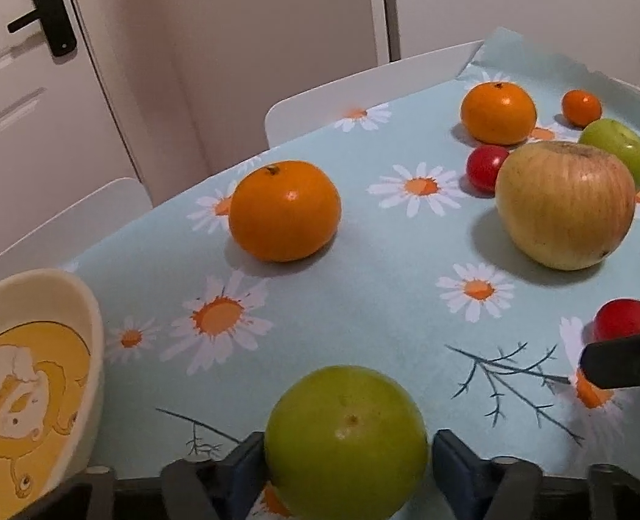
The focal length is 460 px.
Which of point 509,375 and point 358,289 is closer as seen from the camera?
point 509,375

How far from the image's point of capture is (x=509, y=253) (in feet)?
0.752

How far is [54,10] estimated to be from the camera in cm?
79.7

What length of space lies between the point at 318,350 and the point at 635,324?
0.140 meters

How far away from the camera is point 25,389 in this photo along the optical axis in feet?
0.684

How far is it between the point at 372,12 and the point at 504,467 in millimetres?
461

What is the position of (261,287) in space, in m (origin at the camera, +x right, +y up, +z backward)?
(-0.031, -0.014, -0.240)

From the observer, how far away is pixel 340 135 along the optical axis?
14.21 inches

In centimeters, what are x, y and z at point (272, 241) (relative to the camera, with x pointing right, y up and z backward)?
(-2.4, 1.0, -22.9)

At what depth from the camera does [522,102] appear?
0.994 feet

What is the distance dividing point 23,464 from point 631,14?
1.242 metres

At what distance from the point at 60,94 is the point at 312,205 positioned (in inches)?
39.70

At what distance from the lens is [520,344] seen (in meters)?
0.184

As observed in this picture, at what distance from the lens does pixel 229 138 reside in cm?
101.5

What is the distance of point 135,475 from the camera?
167 mm

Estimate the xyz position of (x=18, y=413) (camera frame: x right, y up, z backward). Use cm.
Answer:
(-16.6, -7.4, -19.7)

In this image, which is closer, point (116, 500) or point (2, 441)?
point (116, 500)

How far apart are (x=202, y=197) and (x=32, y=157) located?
914mm

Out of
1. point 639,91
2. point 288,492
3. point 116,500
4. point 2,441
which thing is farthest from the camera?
point 639,91

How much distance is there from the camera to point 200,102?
3.449 ft

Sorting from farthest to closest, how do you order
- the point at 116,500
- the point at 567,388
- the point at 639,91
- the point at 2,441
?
1. the point at 639,91
2. the point at 2,441
3. the point at 567,388
4. the point at 116,500

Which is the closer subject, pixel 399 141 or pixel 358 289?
pixel 358 289

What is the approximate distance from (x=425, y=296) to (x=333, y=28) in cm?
41.4
